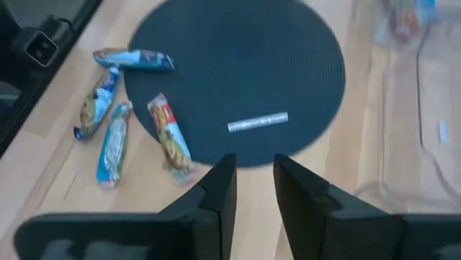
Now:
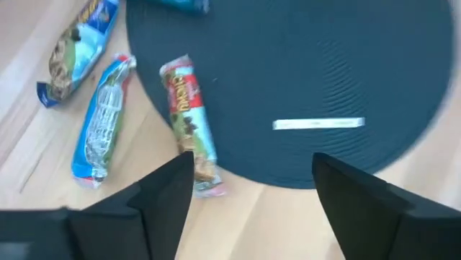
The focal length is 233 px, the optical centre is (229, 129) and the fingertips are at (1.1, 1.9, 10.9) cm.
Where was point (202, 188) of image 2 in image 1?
[182, 174]
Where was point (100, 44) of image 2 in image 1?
[110, 98]
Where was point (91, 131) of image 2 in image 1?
[108, 149]
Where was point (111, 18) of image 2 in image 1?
[115, 82]
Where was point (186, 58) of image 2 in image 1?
[161, 94]
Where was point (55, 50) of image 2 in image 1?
[83, 105]
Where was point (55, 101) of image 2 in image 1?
[85, 135]
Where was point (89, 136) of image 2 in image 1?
[107, 153]
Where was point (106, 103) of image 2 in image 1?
[116, 131]
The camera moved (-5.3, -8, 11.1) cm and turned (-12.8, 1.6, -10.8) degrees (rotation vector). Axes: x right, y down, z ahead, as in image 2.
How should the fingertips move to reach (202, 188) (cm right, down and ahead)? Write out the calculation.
Match in image 1: (182, 174)
Lens distortion: small
Corrected for the turn = (182, 174) rotated by (12.8, -1.6, 10.8) degrees = (173, 112)
Shift in y = 112 - 188 = -76 px
Pixels from centre = 112 - 129 = -17 px
Depth = (focal length × move down - pixels from centre × move ahead) / shift = (233 × (-8) - (-17) × 11.1) / (-76) = (-1864 - (-188.7)) / (-76) = -1675.3 / (-76) = 22.0 cm
Right of the camera = (x - centre x) × depth / focal length = (202 - 229) × 22.0 / 233 = -2.5 cm
Down from the camera = (y - centre y) × depth / focal length = (188 - 129) × 22.0 / 233 = 5.6 cm
From the fingertips = (right, down, depth) - fingertips = (-2.5, 5.6, 22.0) - (1.1, 1.9, 10.9) = (-3.6, 3.7, 11.1) cm
Between the fingers? no
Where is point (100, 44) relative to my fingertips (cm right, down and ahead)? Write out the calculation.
Match in image 1: (110, 98)
Lens distortion: small
Corrected for the turn = (110, 98) rotated by (12.8, -1.6, 10.8) degrees = (107, 17)
Shift in y = 17 - 44 = -27 px
Pixels from centre = 17 - 129 = -112 px
Depth = (focal length × move down - pixels from centre × move ahead) / shift = (233 × (-8) - (-112) × 11.1) / (-27) = (-1864 - (-1243.2)) / (-27) = -620.8 / (-27) = 23.0 cm
Right of the camera ≈ -12.9 cm
Down from the camera ≈ -8.5 cm
From the fingertips = (right, down, depth) - fingertips = (-12.9, -8.5, 23.0) - (1.1, 1.9, 10.9) = (-14.0, -10.4, 12.1) cm
Between the fingers? no
